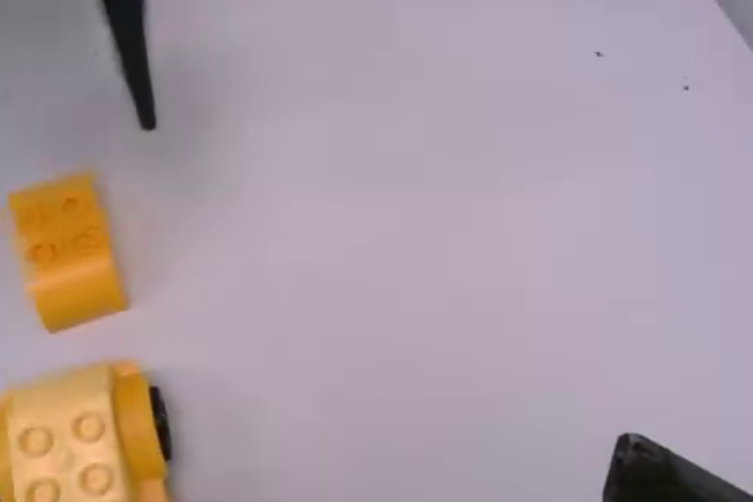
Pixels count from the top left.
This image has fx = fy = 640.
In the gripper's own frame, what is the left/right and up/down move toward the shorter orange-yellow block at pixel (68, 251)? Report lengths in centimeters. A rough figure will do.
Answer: Left by 9cm, down by 3cm
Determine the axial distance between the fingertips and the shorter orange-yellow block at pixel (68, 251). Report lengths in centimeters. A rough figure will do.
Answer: 14cm
